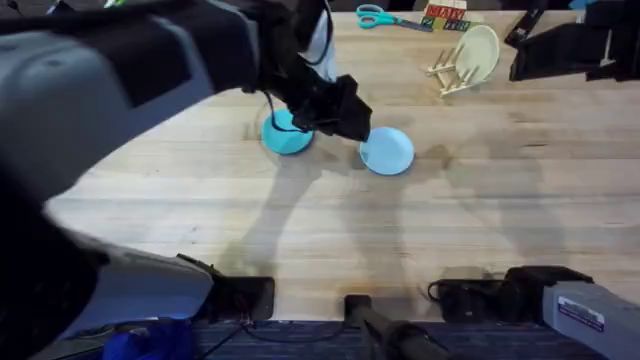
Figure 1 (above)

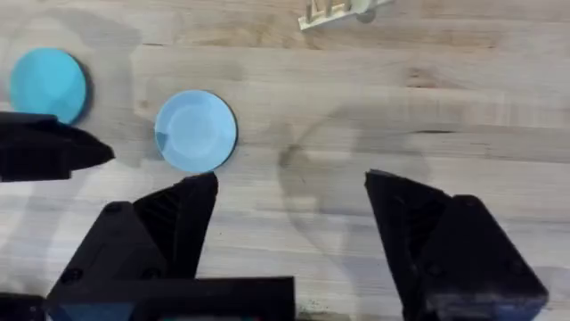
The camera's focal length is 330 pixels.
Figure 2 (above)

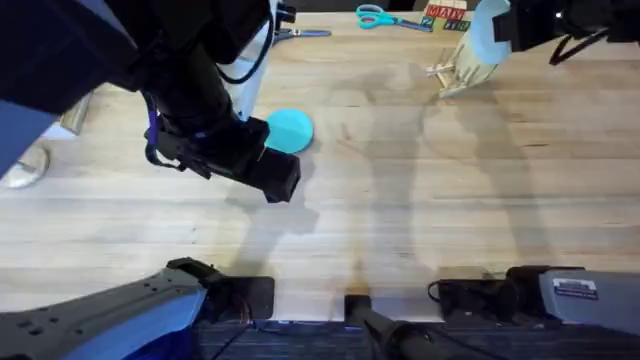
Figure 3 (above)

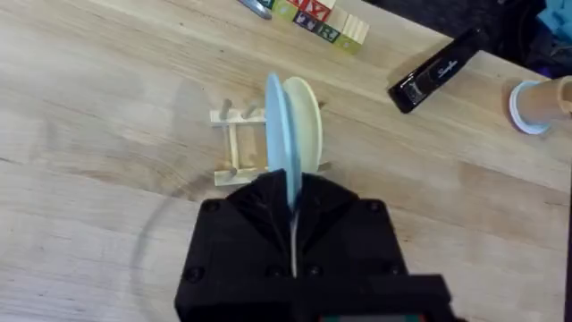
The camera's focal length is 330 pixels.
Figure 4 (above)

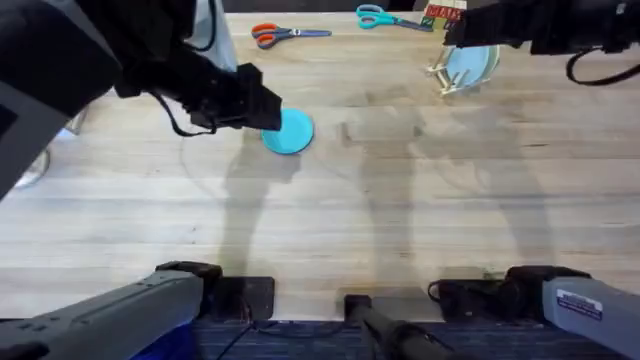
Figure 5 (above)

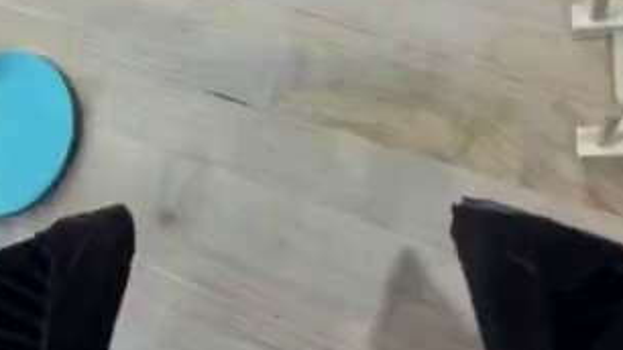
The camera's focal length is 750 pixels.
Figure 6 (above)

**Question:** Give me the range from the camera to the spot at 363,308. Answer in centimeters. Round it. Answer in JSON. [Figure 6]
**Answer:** {"result_cm": 42}

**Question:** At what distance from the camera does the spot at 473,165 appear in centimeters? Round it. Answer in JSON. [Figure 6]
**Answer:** {"result_cm": 42}

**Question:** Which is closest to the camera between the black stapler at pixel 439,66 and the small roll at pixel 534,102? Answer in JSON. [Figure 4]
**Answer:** {"result": "black stapler"}

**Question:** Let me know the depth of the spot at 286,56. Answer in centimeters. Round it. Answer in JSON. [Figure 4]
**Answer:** {"result_cm": 41}

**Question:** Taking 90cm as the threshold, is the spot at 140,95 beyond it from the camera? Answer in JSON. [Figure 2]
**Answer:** {"result": false}

